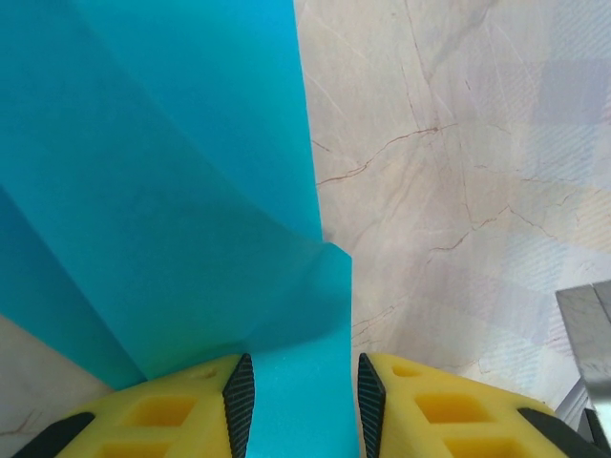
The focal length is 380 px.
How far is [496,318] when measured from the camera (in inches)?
8.26

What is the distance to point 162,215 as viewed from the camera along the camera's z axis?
0.233ft

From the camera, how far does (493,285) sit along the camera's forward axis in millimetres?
194

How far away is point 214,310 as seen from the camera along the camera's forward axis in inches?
3.28

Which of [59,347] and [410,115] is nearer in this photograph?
[59,347]

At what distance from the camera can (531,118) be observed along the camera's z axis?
17.5 centimetres

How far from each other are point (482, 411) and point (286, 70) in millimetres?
76

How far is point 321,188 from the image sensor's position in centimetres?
9.7

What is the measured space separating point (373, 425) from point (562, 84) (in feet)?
0.664

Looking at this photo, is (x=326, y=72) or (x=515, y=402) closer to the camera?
(x=515, y=402)

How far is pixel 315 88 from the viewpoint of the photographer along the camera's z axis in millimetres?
88

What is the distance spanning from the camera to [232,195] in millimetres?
80

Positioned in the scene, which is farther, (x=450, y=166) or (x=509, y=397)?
(x=450, y=166)

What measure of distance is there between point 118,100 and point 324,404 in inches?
3.98

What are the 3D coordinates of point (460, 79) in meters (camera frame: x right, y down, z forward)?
(0.055, -0.052, 0.128)

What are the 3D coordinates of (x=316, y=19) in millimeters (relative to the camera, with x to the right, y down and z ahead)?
(4, -47, 83)

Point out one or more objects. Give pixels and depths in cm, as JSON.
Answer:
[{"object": "paper", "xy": [171, 191], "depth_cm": 7.1}]
